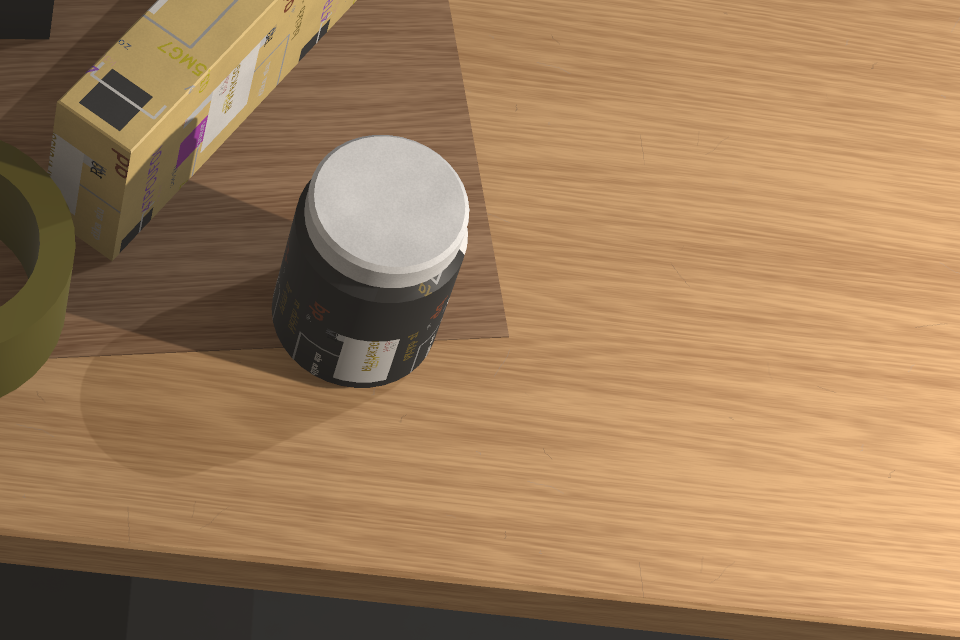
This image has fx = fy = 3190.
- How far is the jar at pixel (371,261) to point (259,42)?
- about 0.13 m
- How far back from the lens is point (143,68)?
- about 1.28 m
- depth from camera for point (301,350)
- about 1.30 m
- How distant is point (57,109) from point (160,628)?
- about 0.95 m
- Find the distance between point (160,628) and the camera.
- about 2.17 m
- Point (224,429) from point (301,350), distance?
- about 0.04 m
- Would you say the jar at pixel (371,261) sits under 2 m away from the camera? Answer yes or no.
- yes
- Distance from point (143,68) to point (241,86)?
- about 0.07 m
